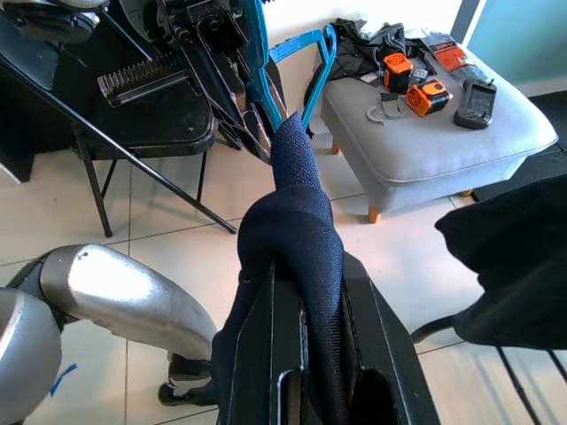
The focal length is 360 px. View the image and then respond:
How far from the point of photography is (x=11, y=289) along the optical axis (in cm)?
30.0

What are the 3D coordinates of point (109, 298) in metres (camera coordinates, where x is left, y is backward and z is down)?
(0.181, -0.370, 0.097)

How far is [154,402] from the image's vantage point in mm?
846

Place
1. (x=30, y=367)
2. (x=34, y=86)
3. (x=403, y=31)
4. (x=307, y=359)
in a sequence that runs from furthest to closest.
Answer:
(x=403, y=31) > (x=34, y=86) > (x=30, y=367) > (x=307, y=359)

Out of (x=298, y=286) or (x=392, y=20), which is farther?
(x=392, y=20)

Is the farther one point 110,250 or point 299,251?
point 110,250

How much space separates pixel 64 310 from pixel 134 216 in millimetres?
857

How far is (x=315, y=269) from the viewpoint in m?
0.079

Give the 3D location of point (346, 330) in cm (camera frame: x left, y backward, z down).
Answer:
(-1.3, -7.1, 2.5)

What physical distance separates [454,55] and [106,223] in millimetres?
1145

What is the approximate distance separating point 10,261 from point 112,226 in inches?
11.47

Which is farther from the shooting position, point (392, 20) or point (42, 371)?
point (392, 20)

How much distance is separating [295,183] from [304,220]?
23 mm

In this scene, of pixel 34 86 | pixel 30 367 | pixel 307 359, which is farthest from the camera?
pixel 34 86

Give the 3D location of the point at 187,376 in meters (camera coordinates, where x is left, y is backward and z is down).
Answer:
(0.159, -0.583, 0.281)

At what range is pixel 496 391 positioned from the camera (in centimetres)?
84.9

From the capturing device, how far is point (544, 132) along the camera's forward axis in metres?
0.881

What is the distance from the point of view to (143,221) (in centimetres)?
114.8

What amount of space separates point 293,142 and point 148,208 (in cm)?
114.7

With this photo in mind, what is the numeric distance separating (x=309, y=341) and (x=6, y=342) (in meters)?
0.301

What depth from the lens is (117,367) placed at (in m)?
0.894

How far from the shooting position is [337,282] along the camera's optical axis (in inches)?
3.12

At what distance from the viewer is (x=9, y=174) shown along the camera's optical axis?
1198 millimetres
